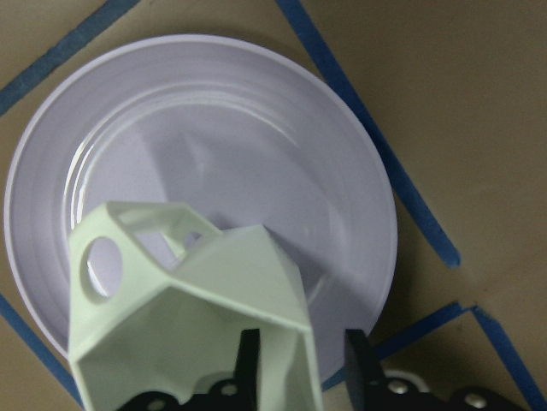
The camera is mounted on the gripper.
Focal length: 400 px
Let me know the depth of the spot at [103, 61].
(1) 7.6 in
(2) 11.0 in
1
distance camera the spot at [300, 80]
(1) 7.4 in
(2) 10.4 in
1
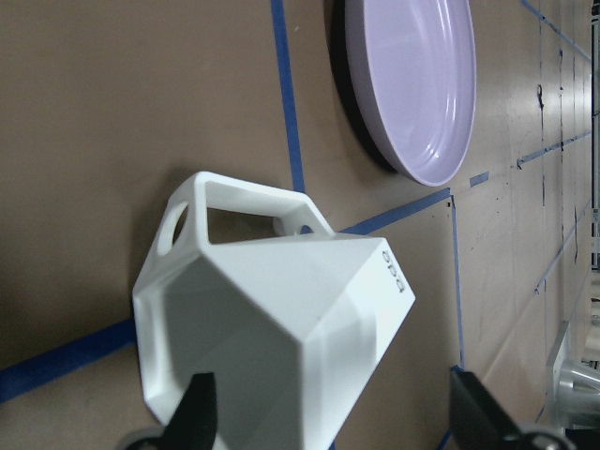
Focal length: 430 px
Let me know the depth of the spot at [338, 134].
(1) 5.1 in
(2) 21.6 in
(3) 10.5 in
3
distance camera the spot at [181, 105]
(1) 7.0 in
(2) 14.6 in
1
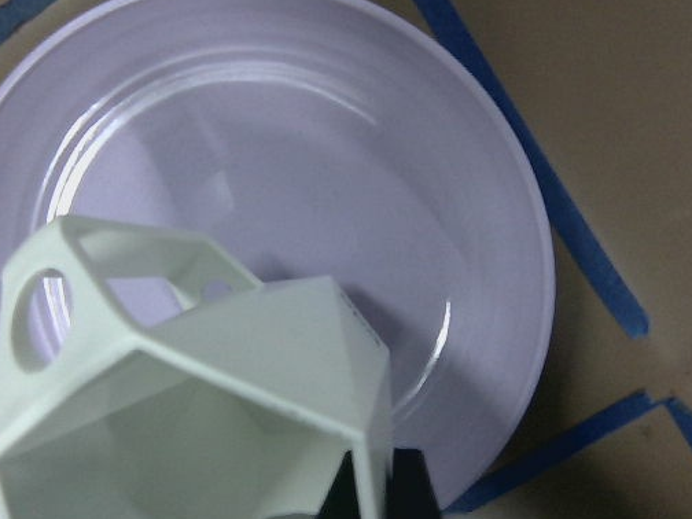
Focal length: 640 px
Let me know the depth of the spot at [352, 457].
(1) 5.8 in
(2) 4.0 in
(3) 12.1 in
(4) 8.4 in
1
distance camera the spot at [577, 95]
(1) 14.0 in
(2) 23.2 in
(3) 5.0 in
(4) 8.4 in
4
